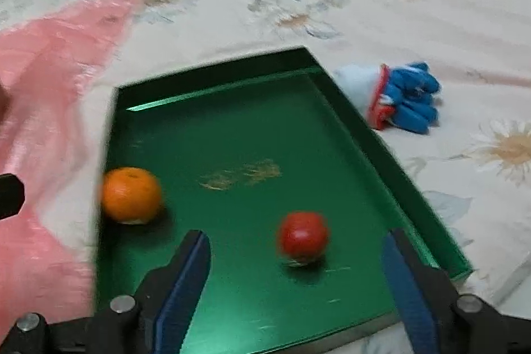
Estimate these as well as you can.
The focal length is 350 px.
Which direction, left or right, would you tug the orange at (132, 193) to get it farther from the middle of the image? -> left
Suppose a robot labels objects in order along a horizontal pass, and the red fruit at (303, 234) gets an earlier label than the orange at (132, 193). Did it start at the right or left? -> right
